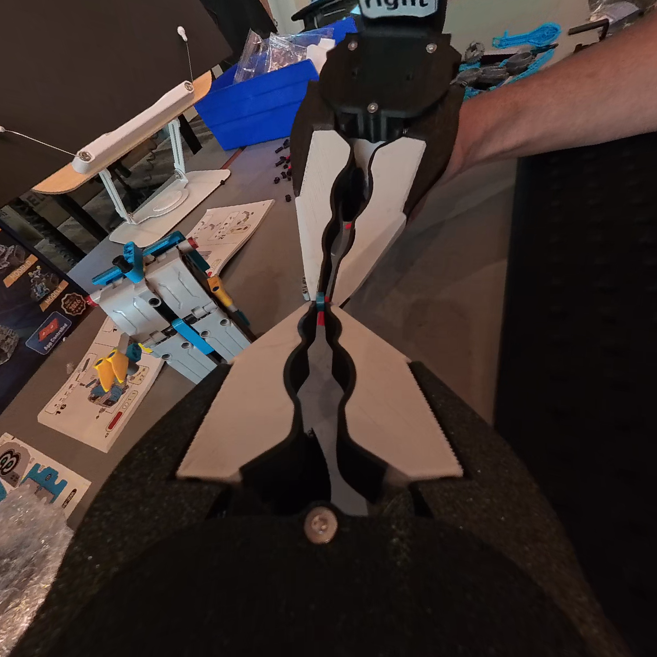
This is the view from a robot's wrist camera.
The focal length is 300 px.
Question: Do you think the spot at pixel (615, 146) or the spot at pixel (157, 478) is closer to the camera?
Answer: spot at pixel (157, 478)

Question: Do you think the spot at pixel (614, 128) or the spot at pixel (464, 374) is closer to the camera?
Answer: spot at pixel (464, 374)

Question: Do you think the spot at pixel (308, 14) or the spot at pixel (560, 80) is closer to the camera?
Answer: spot at pixel (560, 80)

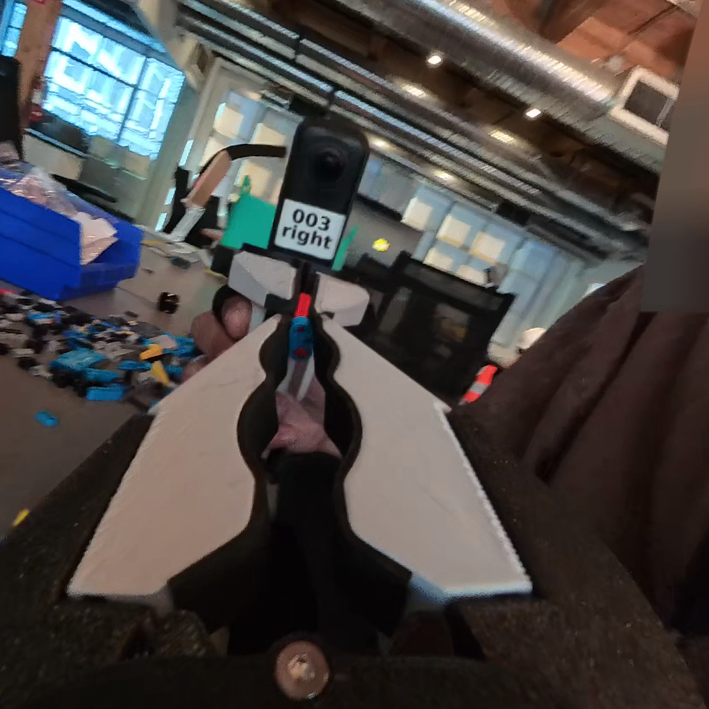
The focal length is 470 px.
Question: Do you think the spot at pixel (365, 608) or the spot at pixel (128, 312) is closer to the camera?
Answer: spot at pixel (365, 608)

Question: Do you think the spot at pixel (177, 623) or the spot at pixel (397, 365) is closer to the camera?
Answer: spot at pixel (177, 623)

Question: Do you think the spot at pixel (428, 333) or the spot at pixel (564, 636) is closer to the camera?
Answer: spot at pixel (564, 636)

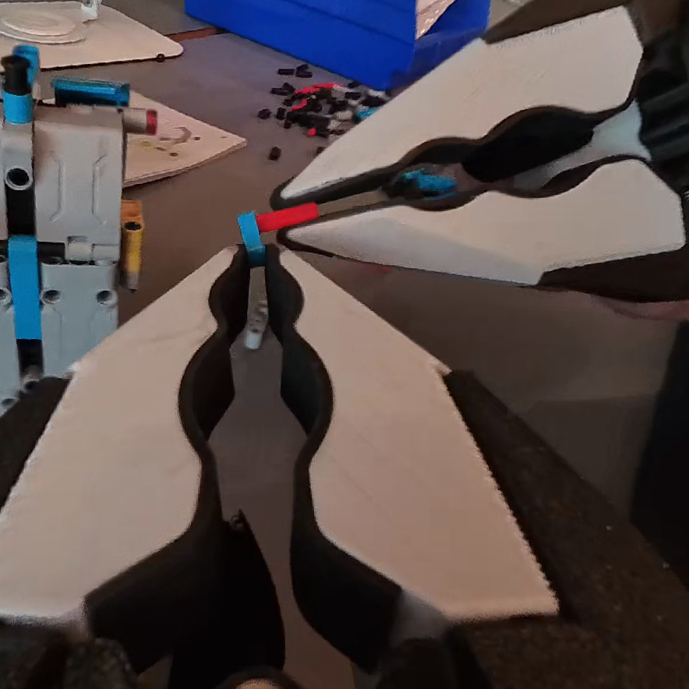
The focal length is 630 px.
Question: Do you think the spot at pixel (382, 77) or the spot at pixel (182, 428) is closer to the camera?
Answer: spot at pixel (182, 428)

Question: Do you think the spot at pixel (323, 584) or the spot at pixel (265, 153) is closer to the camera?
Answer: spot at pixel (323, 584)

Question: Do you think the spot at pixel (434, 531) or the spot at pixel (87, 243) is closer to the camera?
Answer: spot at pixel (434, 531)

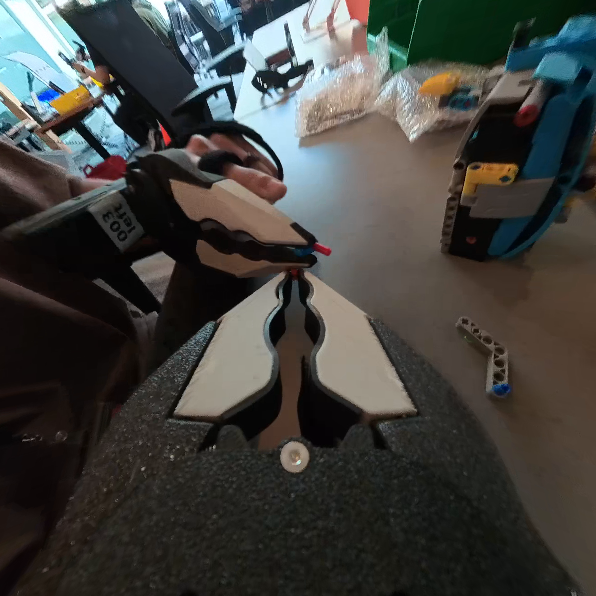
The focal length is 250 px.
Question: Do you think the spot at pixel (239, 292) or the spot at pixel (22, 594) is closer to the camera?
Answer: spot at pixel (22, 594)

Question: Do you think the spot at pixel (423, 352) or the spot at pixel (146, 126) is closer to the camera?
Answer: spot at pixel (423, 352)

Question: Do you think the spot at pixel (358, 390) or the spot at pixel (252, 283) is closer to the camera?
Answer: spot at pixel (358, 390)

